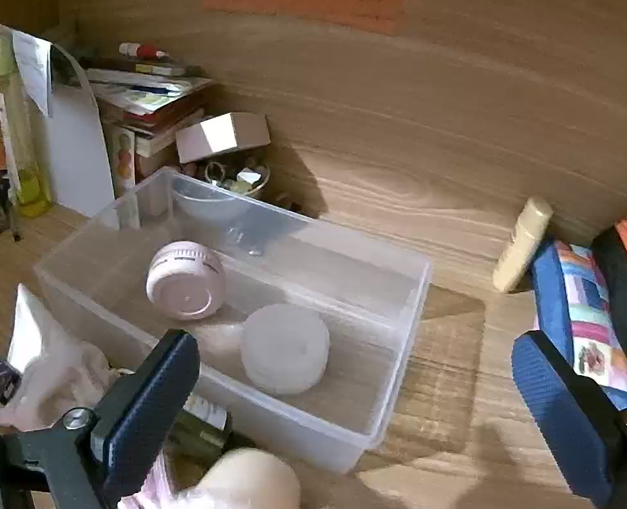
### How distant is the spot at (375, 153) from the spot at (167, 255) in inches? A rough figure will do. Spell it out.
nine inches

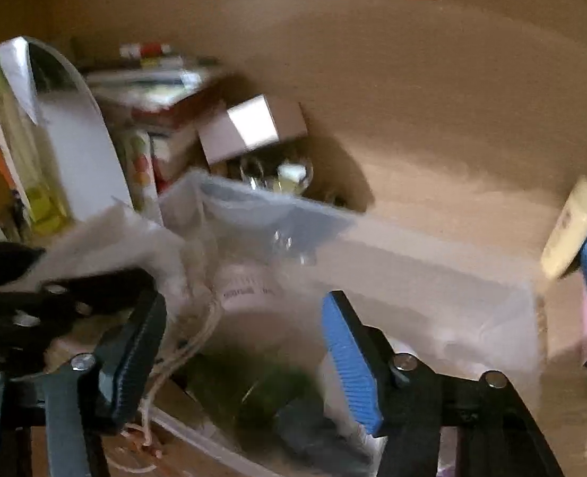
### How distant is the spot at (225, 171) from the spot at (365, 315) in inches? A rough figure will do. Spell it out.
six inches

